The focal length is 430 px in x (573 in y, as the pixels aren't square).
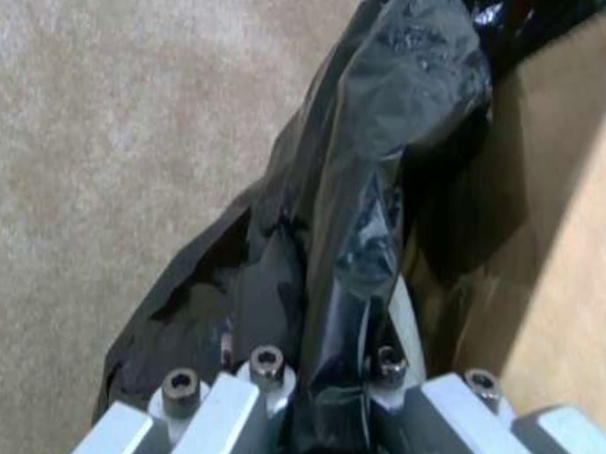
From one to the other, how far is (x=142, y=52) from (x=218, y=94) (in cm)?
11.2

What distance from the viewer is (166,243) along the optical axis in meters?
0.511

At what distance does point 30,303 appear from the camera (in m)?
0.407

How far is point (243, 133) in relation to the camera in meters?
0.633

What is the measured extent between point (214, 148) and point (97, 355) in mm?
263

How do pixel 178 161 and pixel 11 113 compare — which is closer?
pixel 11 113

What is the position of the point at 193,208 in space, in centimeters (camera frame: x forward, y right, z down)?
(54.8, -14.0, -1.8)

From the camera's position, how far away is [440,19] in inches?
4.75

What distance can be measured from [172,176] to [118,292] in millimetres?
139

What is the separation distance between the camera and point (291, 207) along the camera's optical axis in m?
0.123

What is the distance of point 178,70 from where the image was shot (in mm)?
601

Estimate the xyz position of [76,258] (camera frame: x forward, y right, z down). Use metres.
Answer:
(0.446, -0.245, 0.025)

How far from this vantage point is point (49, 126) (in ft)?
1.556

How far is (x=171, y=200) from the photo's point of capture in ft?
1.751

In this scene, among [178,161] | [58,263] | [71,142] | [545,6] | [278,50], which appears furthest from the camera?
[278,50]

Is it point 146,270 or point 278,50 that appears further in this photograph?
point 278,50

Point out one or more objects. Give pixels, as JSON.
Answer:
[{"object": "bag", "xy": [366, 172]}]

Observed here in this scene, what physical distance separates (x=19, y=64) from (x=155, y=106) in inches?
6.27
